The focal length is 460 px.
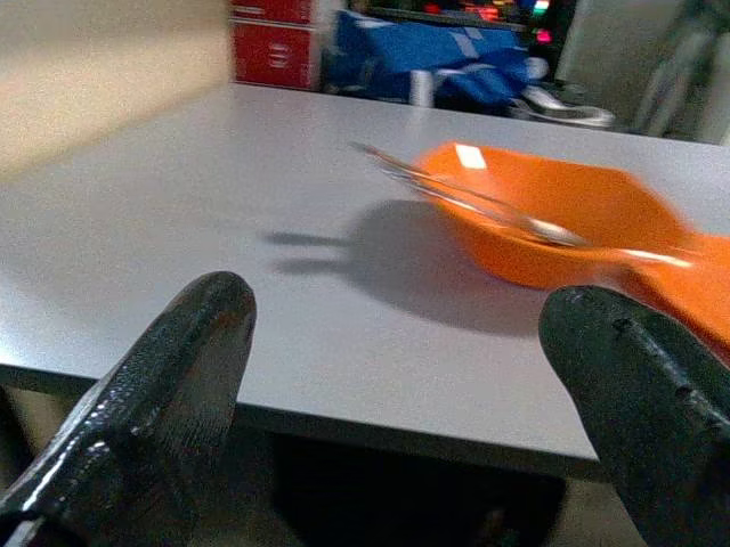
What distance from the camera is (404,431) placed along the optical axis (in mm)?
205

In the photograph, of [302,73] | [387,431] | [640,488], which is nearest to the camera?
[640,488]

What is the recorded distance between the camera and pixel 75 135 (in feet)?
1.548

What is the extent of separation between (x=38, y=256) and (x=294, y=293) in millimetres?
167

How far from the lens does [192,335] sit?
0.072 meters

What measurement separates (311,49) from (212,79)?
0.182m

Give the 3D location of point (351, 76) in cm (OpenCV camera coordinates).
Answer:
(-2.3, -34.9, 84.4)

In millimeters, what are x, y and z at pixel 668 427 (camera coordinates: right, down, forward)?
(42, 22, 64)

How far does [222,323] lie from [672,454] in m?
0.072

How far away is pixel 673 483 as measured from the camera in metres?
0.064

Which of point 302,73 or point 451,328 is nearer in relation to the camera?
point 451,328

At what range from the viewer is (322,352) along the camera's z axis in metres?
0.240

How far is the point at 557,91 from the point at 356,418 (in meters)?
1.016

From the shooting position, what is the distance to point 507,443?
202 mm

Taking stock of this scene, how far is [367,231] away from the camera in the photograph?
358 mm

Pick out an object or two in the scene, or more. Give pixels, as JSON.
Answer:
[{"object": "metal spoon", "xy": [477, 197]}]

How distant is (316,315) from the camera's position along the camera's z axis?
266 millimetres
